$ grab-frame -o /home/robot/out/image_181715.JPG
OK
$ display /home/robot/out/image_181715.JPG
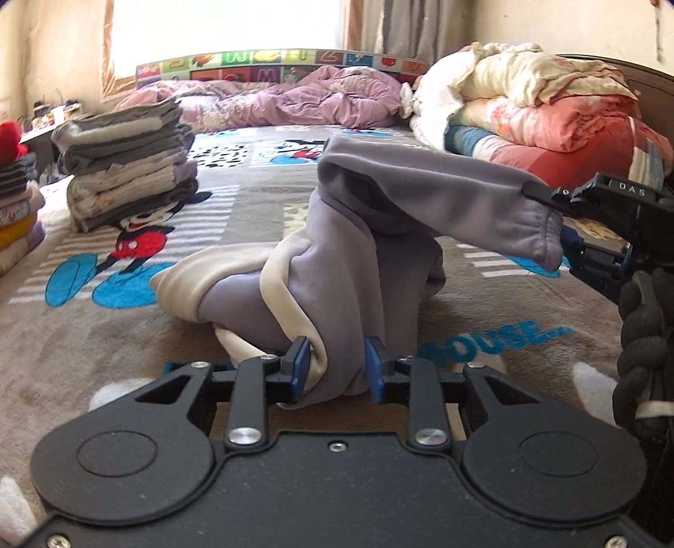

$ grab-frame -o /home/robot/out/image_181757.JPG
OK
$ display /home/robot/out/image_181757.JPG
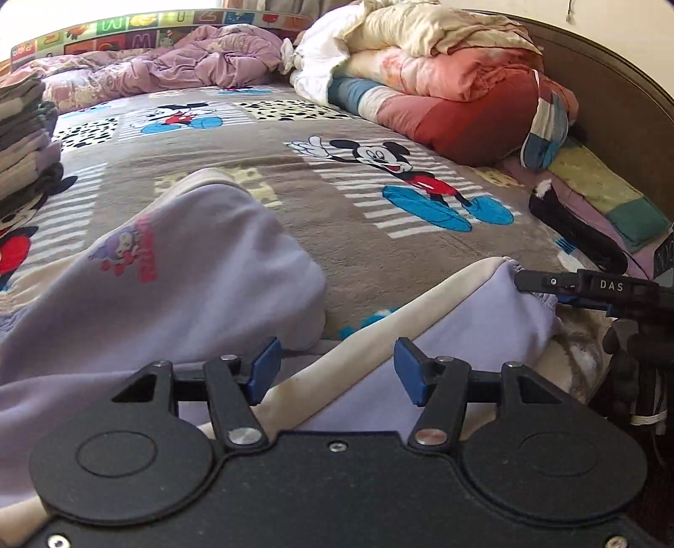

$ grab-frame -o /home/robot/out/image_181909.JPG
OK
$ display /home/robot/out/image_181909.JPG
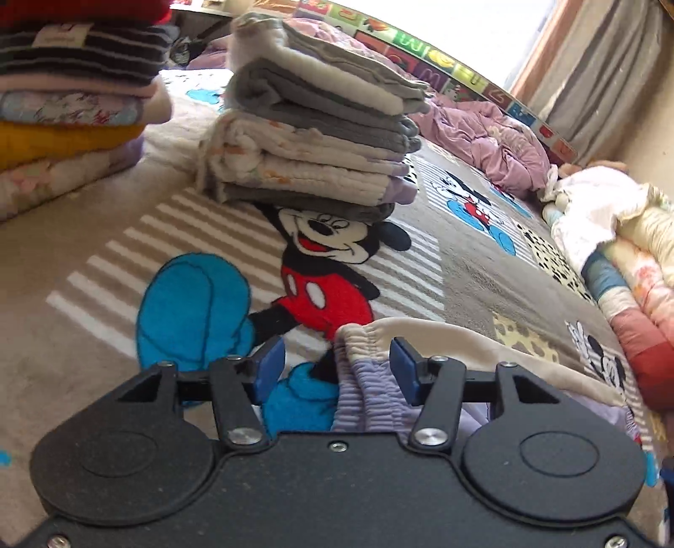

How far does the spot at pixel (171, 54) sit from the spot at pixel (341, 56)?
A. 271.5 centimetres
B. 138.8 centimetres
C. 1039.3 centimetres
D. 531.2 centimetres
B. 138.8 centimetres

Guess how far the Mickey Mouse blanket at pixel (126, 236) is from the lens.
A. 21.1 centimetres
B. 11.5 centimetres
A. 21.1 centimetres

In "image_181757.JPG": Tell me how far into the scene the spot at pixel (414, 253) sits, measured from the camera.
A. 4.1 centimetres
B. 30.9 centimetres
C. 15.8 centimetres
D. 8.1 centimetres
B. 30.9 centimetres

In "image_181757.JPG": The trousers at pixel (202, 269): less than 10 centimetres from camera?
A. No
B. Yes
A. No

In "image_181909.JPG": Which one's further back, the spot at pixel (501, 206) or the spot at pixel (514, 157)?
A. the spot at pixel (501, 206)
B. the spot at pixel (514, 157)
B. the spot at pixel (514, 157)

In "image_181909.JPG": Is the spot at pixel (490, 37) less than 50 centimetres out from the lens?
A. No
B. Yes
A. No

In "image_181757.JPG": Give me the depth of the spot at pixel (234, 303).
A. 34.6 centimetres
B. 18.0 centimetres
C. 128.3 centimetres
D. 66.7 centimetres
B. 18.0 centimetres

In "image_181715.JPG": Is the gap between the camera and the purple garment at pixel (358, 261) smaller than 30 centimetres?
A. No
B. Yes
B. Yes

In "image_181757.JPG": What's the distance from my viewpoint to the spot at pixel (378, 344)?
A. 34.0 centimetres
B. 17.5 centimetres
B. 17.5 centimetres

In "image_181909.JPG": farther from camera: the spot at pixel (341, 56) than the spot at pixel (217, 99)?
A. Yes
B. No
B. No

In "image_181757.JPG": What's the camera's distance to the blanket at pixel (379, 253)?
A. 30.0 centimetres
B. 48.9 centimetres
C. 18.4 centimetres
A. 30.0 centimetres

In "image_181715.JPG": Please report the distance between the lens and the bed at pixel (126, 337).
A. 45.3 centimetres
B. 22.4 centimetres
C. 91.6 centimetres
B. 22.4 centimetres

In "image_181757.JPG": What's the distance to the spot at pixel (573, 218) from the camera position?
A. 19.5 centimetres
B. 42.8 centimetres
B. 42.8 centimetres

